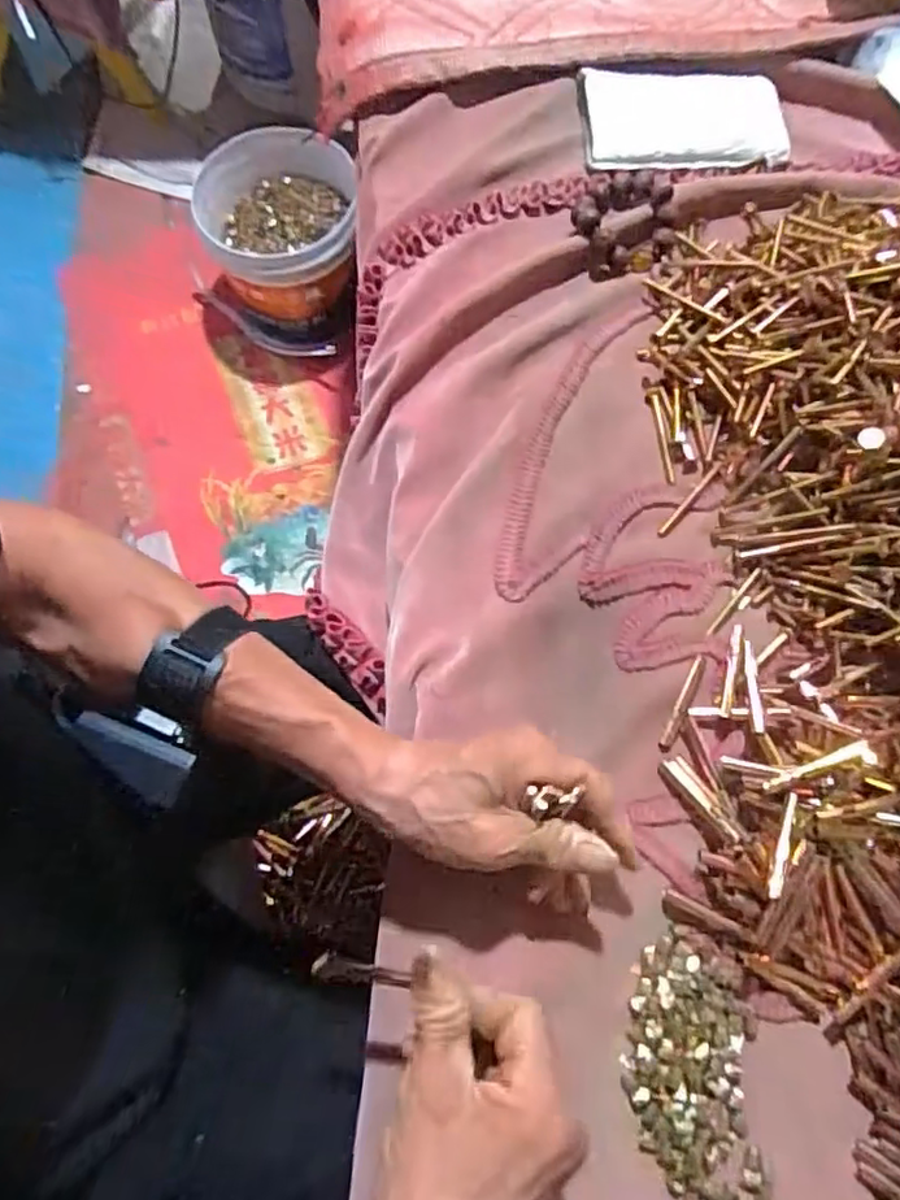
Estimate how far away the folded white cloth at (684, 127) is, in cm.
60.6
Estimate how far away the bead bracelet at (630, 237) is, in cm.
56.2
